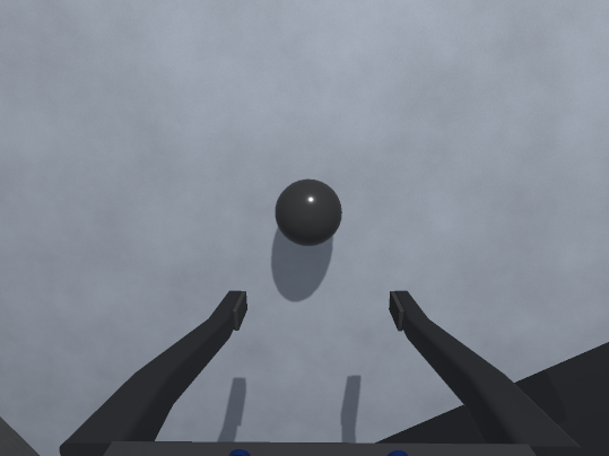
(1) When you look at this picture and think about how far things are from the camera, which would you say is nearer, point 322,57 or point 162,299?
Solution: point 322,57
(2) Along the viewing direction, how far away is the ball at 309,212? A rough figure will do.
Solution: 16 cm
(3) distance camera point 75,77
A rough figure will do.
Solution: 19 cm
